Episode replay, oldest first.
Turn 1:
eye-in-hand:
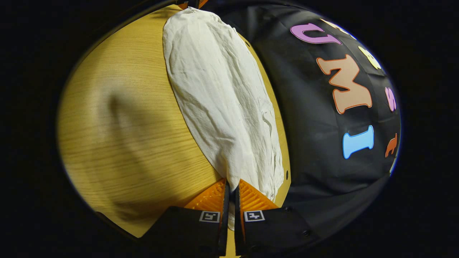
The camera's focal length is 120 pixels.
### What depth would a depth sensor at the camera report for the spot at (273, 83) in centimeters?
64.6 centimeters.

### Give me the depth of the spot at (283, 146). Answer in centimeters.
Its depth is about 50.8 centimeters.

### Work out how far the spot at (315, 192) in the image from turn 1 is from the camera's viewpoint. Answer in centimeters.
I'd say 51.2 centimeters.

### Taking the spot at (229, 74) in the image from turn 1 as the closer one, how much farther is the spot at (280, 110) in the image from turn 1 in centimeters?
Close to 45.3 centimeters.

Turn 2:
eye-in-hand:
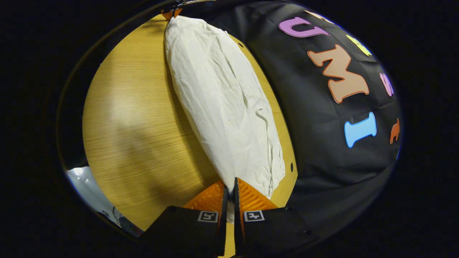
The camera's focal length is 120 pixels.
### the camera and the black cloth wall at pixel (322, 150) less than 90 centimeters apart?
yes

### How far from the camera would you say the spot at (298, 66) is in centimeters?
Approximately 52.1 centimeters.

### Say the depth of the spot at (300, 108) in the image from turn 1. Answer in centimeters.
About 55.8 centimeters.

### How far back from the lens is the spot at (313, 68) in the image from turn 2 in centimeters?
The camera is 45.8 centimeters from the spot at (313, 68) in the image from turn 2.

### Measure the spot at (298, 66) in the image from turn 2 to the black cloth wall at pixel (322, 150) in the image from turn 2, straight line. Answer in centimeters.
About 60.2 centimeters apart.

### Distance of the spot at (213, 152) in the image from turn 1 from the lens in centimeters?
About 13.0 centimeters from the camera.

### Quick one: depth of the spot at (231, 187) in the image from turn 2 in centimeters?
Depth: 11.9 centimeters.

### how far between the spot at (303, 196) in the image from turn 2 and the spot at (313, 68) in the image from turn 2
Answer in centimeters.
It comes to 96.4 centimeters.

